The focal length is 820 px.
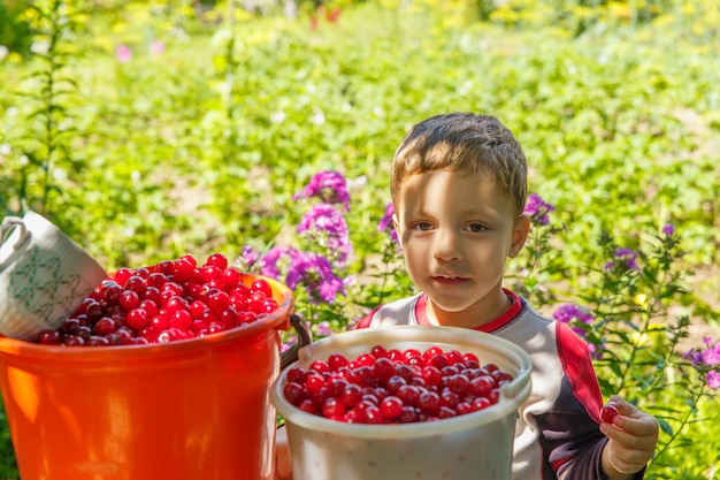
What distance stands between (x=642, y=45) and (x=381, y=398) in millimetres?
9529

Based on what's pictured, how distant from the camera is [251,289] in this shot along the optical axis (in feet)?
5.25

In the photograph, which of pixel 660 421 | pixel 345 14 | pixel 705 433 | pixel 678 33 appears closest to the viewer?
pixel 660 421

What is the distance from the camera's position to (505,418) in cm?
122

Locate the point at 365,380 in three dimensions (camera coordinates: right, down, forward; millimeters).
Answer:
(8, 219, 1288)

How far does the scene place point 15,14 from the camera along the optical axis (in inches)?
297

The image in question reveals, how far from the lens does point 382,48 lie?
8.04 m

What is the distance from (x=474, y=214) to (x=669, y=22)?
9379 millimetres

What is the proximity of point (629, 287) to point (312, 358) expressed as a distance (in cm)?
127

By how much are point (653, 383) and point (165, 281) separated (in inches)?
56.8

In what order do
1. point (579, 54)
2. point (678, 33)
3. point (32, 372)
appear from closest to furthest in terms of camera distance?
1. point (32, 372)
2. point (579, 54)
3. point (678, 33)

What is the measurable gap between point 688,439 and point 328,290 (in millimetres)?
1098

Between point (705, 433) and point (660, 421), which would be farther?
point (705, 433)

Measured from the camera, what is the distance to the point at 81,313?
4.78ft

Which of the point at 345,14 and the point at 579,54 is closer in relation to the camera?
the point at 579,54

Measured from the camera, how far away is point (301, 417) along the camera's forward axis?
46.9 inches

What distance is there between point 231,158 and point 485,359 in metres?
3.47

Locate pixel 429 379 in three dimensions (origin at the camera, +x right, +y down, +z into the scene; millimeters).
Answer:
(109, 217, 1285)

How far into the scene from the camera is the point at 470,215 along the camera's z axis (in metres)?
1.59

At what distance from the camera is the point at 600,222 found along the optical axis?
3926mm

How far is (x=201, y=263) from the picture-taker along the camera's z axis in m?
4.38

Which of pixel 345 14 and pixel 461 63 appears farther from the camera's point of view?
pixel 345 14

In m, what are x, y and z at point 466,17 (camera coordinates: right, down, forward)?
(1.69, -3.53, 13.10)
